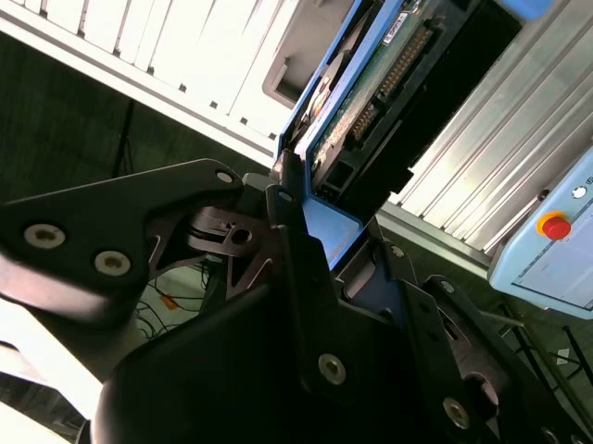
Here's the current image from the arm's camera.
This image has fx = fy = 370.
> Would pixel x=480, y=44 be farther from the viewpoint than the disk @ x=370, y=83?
No
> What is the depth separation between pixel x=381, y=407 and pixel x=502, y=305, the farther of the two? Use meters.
1.537m
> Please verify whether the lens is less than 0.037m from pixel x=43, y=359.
No
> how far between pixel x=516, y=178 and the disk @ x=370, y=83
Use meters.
0.448m
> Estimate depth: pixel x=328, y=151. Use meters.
0.138m
